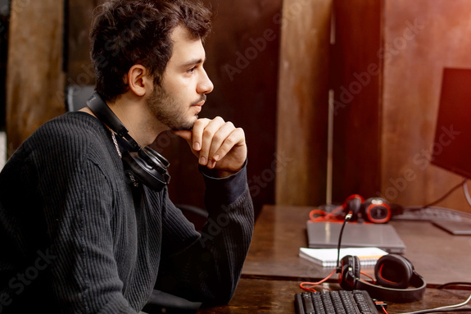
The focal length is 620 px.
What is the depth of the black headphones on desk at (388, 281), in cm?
148.8
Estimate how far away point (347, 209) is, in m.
2.340
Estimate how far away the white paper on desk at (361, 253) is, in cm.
180.0
